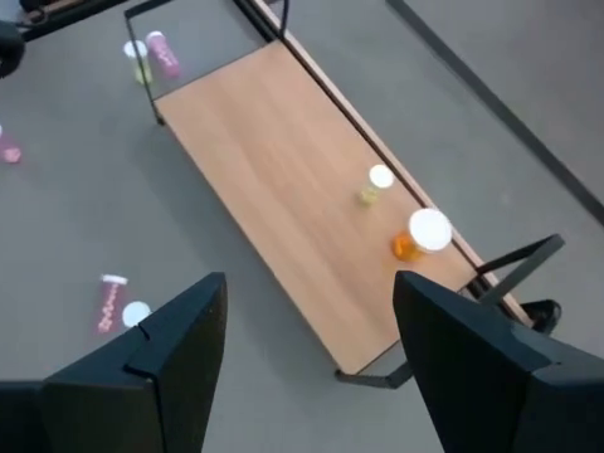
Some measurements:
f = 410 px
The axial distance from the jaws to the white cap at (430,227) is 29.2 centimetres.
Relative to my fingers, the white cap at (430,227) is on my right.
